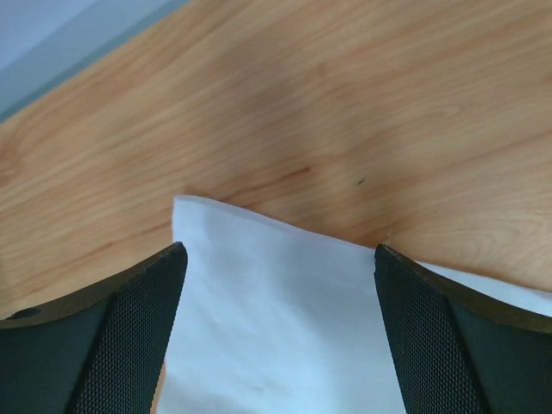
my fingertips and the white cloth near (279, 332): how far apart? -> 5.1 centimetres
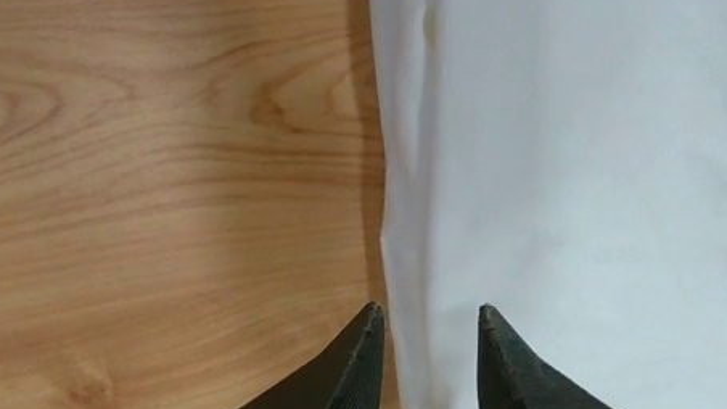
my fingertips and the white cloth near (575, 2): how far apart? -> 8.7 centimetres
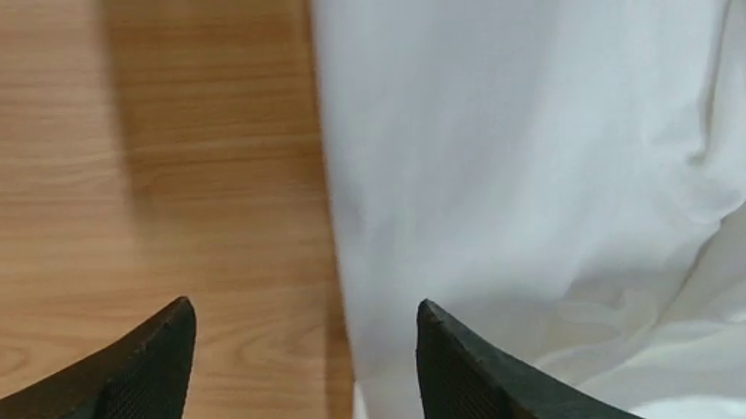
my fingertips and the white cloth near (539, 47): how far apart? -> 9.7 centimetres
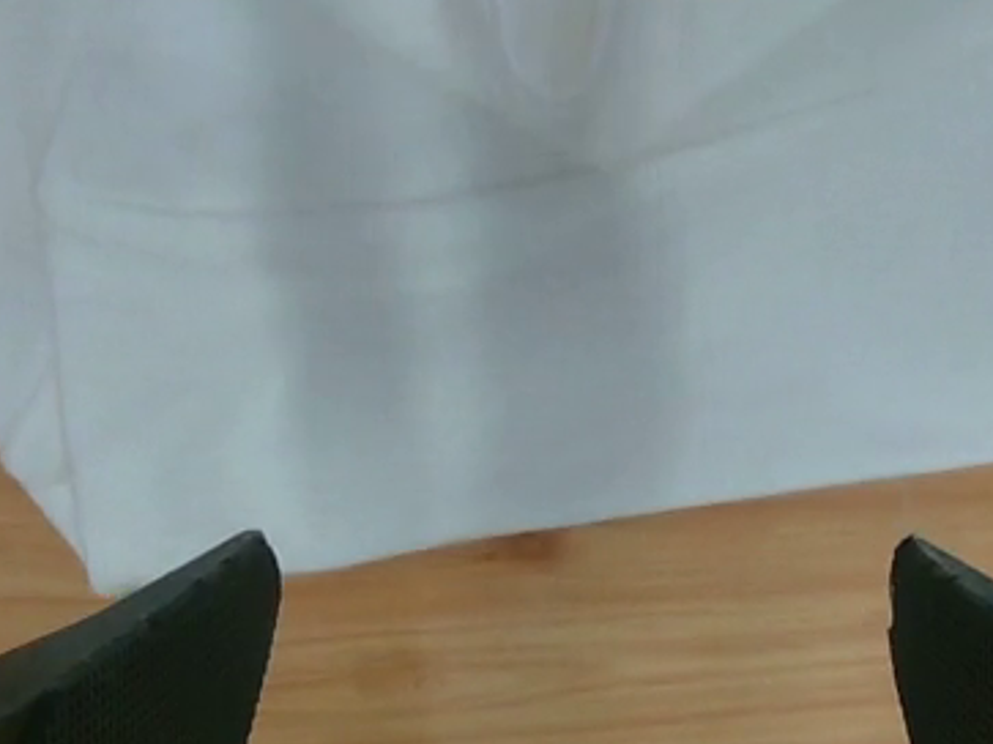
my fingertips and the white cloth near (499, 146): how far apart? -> 8.8 centimetres
